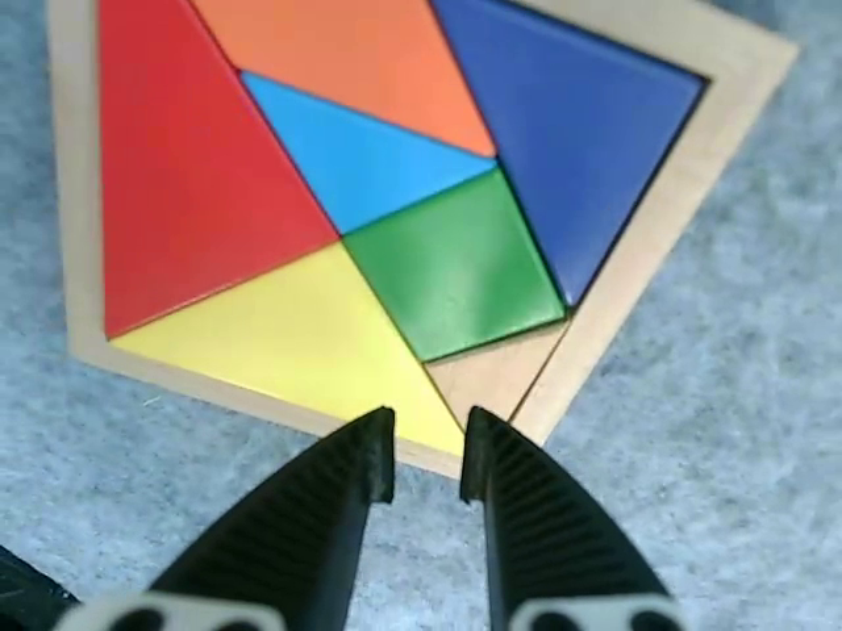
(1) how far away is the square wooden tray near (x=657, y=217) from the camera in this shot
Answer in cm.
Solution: ~11.3 cm
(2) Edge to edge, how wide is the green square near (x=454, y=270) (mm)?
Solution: ~35 mm
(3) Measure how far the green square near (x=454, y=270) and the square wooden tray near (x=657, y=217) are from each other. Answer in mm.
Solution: ~41 mm
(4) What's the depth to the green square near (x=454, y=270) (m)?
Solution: ~0.123 m
